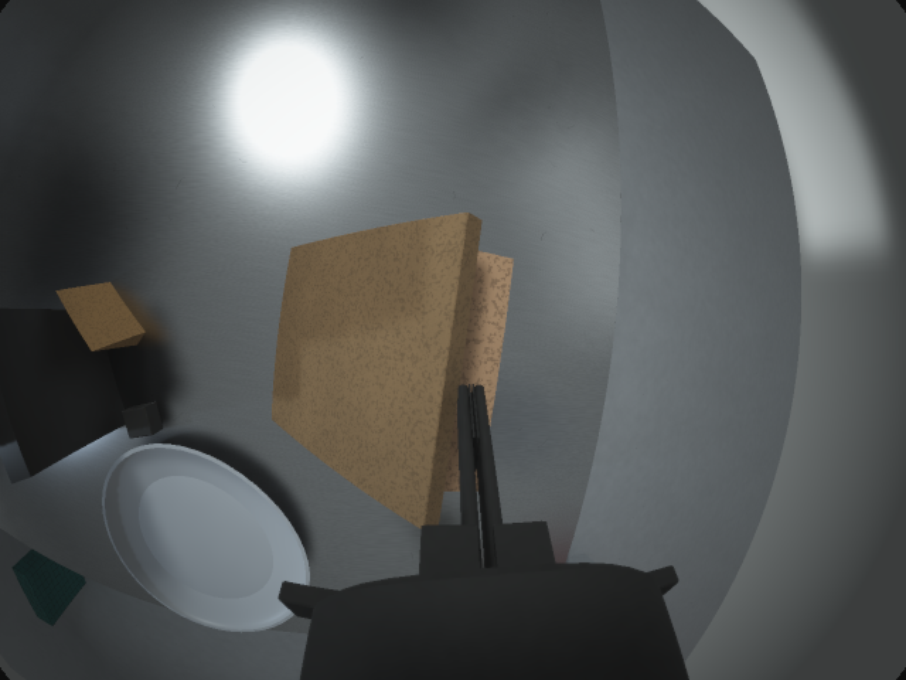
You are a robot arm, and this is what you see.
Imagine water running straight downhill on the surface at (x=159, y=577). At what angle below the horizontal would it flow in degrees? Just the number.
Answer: 21
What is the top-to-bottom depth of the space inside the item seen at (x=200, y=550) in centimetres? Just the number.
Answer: 1.9
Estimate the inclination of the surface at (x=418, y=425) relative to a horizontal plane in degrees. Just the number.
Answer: 57
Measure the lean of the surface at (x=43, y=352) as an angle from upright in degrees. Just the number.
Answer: 0
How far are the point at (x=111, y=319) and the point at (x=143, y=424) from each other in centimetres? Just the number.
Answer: 9.5
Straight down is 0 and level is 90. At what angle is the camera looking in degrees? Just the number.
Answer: 17
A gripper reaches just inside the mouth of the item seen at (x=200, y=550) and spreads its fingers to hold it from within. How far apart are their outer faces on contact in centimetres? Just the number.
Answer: 22.9
